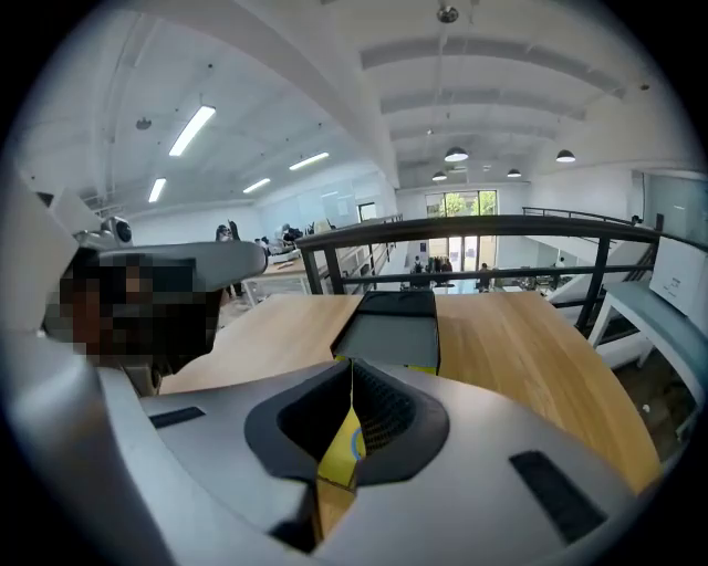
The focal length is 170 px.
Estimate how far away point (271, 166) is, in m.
4.69
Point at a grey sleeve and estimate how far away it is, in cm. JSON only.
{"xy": [396, 336], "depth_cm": 32.8}
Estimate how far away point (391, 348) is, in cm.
30.1
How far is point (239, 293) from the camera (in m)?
3.45
